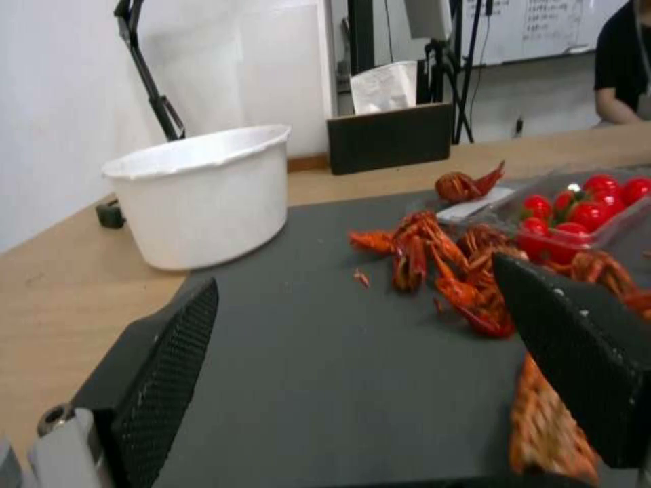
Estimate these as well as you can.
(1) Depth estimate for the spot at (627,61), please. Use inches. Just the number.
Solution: 62.3
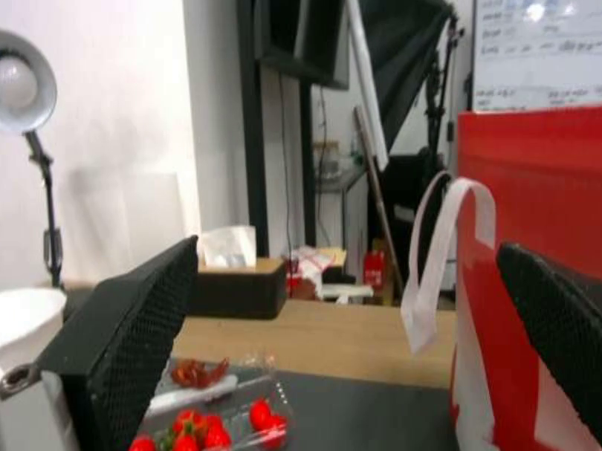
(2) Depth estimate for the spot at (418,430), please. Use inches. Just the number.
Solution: 18.2
